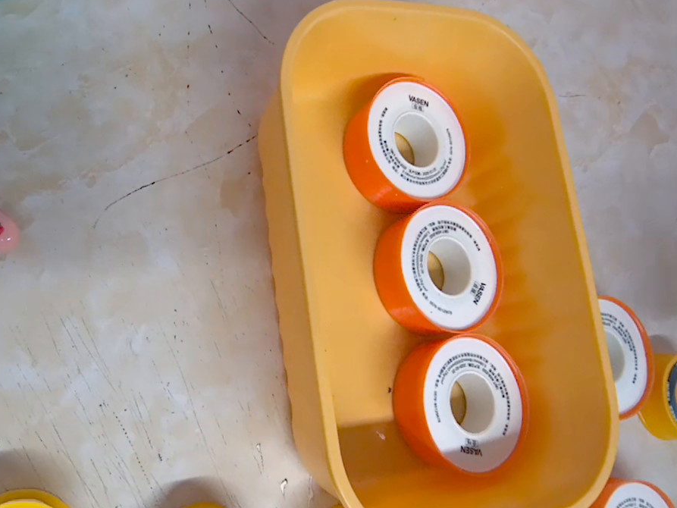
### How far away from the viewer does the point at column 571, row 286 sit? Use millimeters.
303 mm

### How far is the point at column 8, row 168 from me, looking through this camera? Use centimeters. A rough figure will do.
22 cm

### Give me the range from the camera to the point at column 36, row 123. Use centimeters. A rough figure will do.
23 cm

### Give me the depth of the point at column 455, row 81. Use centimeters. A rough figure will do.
34 cm

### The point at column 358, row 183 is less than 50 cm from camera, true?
yes

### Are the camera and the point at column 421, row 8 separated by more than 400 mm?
no

